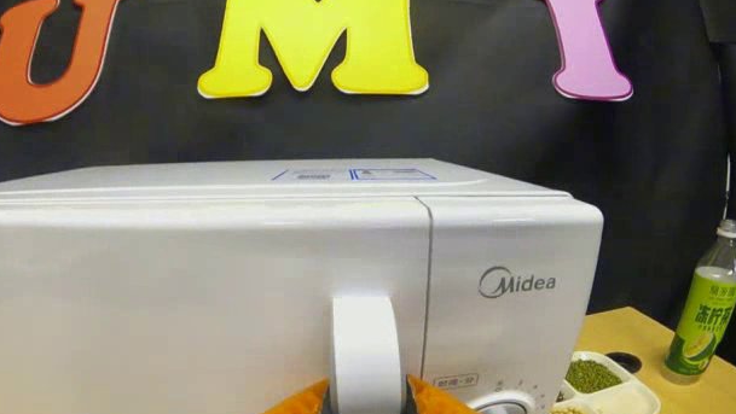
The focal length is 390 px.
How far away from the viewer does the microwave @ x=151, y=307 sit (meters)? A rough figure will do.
The camera is 0.12 m from the microwave @ x=151, y=307.
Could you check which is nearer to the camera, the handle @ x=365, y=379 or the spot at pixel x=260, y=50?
The handle @ x=365, y=379, by the look of it.
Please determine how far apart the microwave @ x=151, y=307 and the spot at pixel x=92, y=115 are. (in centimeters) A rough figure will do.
approx 53 cm
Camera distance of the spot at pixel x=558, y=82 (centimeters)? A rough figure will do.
The spot at pixel x=558, y=82 sits about 55 cm away.
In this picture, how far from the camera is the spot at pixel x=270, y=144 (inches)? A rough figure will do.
It's roughly 21 in from the lens.
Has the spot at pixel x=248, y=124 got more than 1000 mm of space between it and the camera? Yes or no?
no
